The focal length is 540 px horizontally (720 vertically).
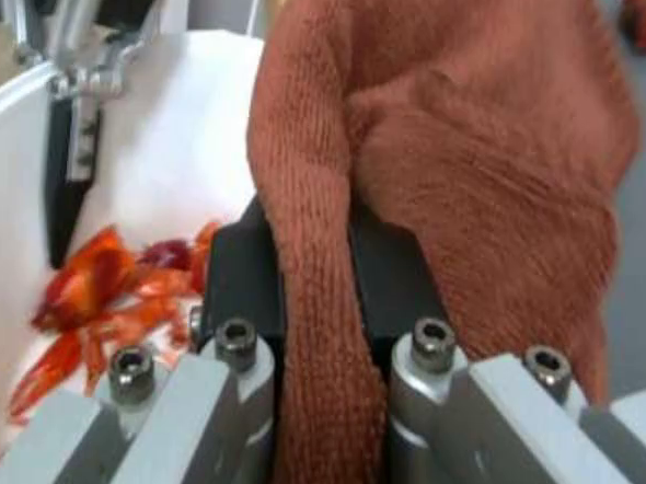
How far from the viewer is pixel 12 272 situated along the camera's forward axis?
0.707ft

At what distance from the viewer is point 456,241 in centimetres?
13.1

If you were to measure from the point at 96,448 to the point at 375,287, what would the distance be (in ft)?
0.182

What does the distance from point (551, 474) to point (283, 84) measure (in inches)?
3.11

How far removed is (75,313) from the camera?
0.232m

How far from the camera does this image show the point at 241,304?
0.336ft

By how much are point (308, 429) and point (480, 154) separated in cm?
6.7

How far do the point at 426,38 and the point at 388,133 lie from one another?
0.081 feet

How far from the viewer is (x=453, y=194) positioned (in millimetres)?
131

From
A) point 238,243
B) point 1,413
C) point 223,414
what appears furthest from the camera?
point 1,413

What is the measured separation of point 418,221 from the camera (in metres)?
0.130

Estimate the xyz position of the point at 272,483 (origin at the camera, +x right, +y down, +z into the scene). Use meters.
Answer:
(-0.009, 0.032, 0.096)

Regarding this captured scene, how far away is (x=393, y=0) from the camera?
0.136 metres

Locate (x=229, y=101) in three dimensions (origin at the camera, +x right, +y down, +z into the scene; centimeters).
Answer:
(-4.8, -5.4, 26.8)

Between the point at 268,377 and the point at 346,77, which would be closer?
the point at 268,377

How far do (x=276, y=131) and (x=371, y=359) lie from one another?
1.70 inches

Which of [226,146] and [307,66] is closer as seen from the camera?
[307,66]

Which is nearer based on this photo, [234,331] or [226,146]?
[234,331]

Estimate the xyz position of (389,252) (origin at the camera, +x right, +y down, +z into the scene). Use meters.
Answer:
(0.014, 0.001, 0.115)

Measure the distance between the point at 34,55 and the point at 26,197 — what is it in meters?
0.050

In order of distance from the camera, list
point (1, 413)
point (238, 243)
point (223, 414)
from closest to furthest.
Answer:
point (223, 414)
point (238, 243)
point (1, 413)

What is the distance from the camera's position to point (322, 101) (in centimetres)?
12.1

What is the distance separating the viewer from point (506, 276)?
0.436 feet
